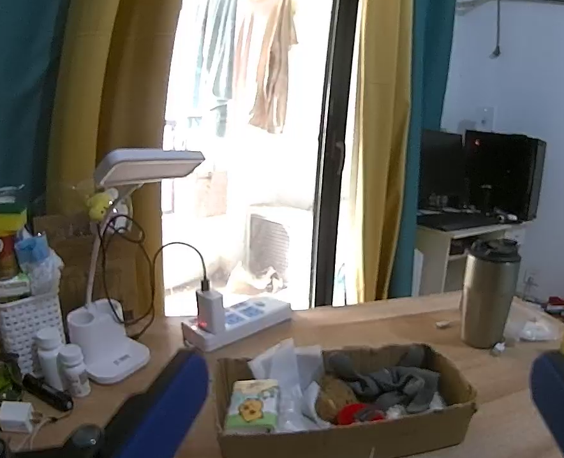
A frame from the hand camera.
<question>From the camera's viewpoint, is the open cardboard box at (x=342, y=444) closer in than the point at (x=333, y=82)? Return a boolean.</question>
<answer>true</answer>
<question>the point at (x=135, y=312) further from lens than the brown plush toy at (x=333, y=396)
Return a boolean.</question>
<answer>true</answer>
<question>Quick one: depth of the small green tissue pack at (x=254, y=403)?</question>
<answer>about 34.1 cm</answer>
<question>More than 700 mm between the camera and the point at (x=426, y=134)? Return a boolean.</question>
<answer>true</answer>
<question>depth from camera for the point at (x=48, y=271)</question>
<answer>about 44.6 cm</answer>
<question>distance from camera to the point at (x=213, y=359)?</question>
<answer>about 53.9 cm</answer>
